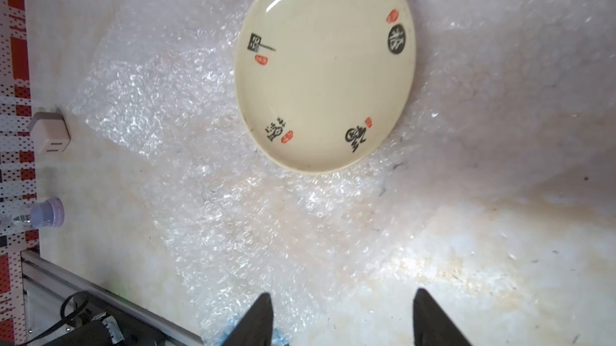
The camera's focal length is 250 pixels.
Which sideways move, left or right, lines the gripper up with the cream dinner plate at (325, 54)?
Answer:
left
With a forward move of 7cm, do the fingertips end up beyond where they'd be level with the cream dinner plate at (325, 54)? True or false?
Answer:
False
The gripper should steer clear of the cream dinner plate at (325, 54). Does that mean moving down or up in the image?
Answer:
down
